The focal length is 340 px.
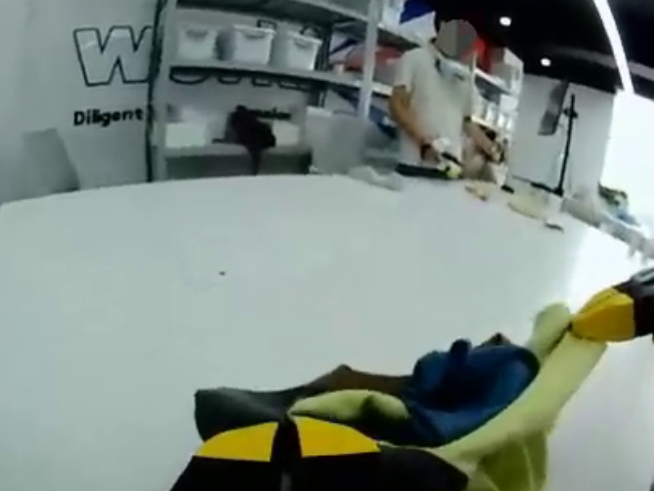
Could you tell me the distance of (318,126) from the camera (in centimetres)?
234.3

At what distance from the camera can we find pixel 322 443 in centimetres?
8.8

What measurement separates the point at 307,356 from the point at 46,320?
308 mm

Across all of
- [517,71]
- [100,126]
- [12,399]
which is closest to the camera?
[12,399]

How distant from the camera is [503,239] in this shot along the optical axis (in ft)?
2.763

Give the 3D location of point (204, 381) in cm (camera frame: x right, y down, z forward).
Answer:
(-10.7, 12.1, 27.3)

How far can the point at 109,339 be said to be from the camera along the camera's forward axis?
11.53 inches

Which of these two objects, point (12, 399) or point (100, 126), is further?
point (100, 126)

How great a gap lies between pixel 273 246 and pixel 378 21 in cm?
257.4

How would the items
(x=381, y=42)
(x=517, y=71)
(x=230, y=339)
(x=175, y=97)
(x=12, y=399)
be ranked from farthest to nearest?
(x=517, y=71)
(x=381, y=42)
(x=175, y=97)
(x=230, y=339)
(x=12, y=399)

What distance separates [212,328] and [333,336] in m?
0.133

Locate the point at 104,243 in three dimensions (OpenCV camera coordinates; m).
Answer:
(-0.377, -0.009, 0.495)

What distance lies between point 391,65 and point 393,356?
3.215 m

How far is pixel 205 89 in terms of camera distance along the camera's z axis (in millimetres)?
2338

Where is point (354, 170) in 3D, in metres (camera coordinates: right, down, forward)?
(0.107, -0.286, 1.285)

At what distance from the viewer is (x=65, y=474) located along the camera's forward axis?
0.148m

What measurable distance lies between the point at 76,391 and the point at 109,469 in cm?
9.1

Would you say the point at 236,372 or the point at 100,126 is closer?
the point at 236,372

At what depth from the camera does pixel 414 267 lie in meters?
0.581

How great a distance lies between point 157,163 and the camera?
1.784 meters

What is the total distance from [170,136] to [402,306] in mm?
1820

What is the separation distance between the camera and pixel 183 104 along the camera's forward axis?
225.7 cm

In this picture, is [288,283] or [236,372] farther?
[288,283]
